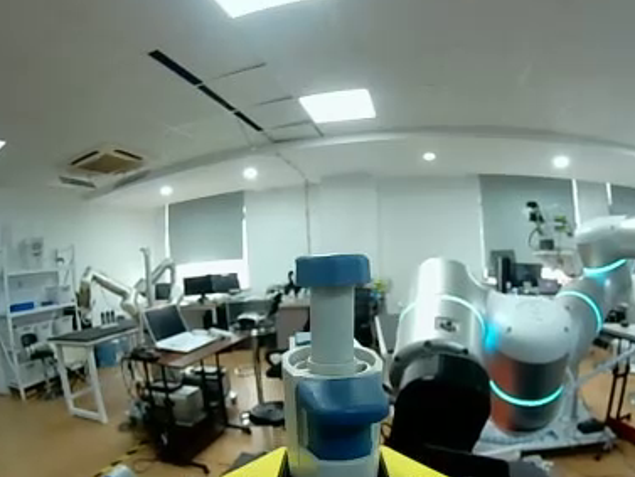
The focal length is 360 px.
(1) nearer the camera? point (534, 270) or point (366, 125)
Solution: point (366, 125)
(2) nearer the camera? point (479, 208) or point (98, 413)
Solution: point (98, 413)
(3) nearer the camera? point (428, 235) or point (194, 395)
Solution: point (194, 395)
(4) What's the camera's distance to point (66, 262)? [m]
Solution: 4.09
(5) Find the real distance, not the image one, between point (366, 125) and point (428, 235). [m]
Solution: 2.21
